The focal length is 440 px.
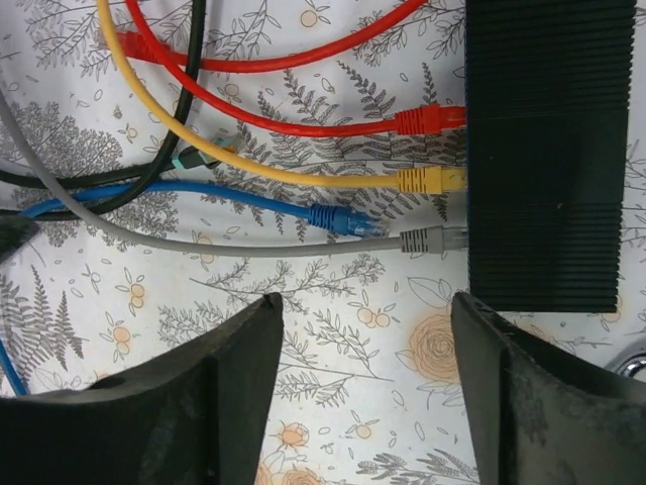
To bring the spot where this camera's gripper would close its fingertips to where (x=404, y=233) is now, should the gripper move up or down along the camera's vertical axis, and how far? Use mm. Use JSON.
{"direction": "up", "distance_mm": 24}

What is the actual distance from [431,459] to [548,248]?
5.96 inches

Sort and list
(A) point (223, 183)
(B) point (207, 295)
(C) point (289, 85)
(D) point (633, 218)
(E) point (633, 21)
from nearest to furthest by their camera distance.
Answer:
(E) point (633, 21) < (D) point (633, 218) < (C) point (289, 85) < (A) point (223, 183) < (B) point (207, 295)

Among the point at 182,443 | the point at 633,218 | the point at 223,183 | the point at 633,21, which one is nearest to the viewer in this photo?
the point at 182,443

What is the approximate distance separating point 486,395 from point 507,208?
109mm

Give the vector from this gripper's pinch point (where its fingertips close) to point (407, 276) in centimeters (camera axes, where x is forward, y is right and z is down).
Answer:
(8.8, 3.2, -0.1)

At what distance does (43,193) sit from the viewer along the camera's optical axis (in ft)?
0.978

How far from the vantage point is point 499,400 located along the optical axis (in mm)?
92

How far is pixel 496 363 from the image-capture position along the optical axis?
9.5 centimetres

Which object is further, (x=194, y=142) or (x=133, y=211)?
(x=133, y=211)

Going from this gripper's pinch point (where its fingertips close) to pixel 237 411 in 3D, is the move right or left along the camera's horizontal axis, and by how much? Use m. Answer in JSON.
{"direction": "left", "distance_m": 0.034}

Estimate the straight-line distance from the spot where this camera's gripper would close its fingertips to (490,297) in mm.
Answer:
82

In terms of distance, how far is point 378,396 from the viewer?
0.848 ft

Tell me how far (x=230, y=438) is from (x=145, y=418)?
39mm

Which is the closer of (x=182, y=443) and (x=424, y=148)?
(x=182, y=443)

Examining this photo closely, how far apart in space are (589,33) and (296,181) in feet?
0.477

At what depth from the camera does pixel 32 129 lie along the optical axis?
29.0 cm

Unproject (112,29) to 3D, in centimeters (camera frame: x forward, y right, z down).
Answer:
(24.6, -11.2, -11.4)

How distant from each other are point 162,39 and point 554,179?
21.8 centimetres

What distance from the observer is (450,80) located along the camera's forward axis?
0.208 metres

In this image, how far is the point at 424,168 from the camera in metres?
0.208

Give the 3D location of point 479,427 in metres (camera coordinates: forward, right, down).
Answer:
(0.110, 0.041, 0.049)

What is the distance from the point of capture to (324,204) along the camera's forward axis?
0.242m

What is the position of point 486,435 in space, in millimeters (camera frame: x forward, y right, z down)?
(104, 41, 48)

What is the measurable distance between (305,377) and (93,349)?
6.09 inches

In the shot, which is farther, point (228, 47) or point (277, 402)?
point (277, 402)

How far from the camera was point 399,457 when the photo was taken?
264 millimetres
